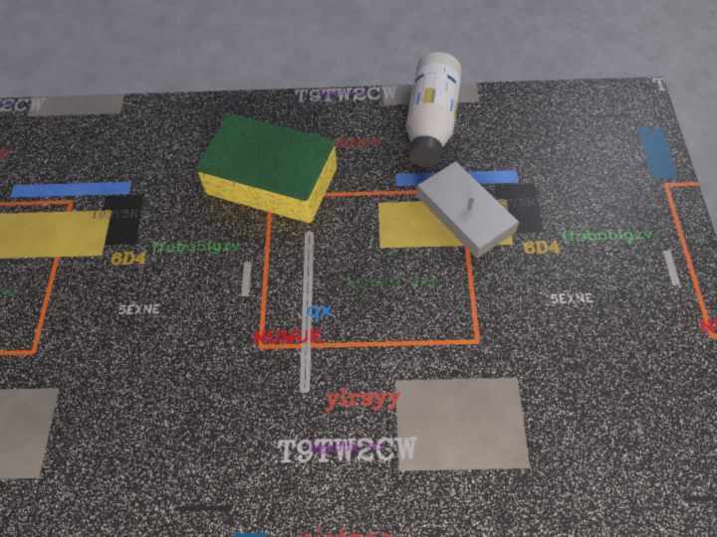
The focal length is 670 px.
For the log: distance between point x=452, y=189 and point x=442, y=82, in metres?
0.111 m
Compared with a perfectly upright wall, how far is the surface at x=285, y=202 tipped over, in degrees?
1 degree
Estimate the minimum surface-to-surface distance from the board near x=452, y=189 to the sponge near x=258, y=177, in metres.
0.083 m
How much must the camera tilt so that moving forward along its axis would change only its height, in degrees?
30 degrees
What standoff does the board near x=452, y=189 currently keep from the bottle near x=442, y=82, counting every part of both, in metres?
0.008 m
